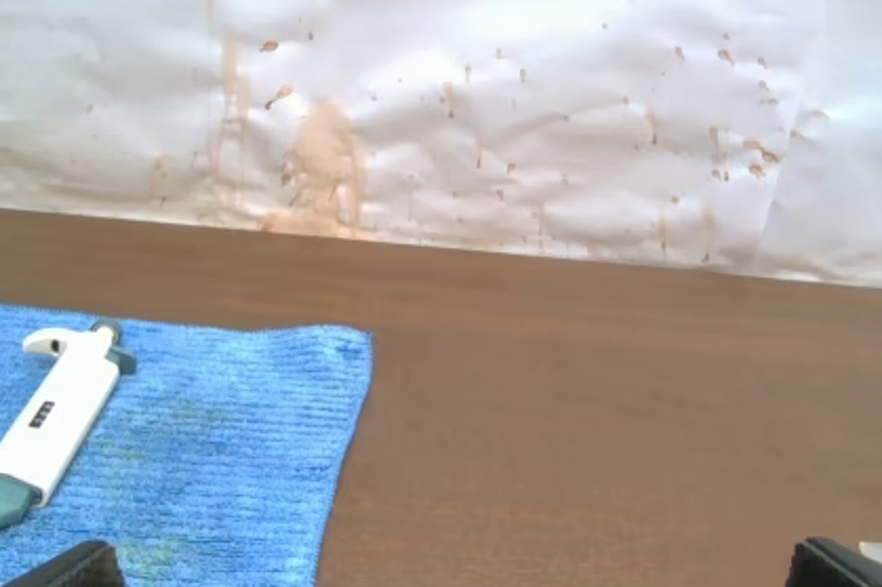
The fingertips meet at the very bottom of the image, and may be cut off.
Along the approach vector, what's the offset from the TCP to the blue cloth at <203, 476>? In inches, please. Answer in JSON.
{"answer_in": 7}
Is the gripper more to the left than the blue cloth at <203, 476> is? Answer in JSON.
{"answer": false}
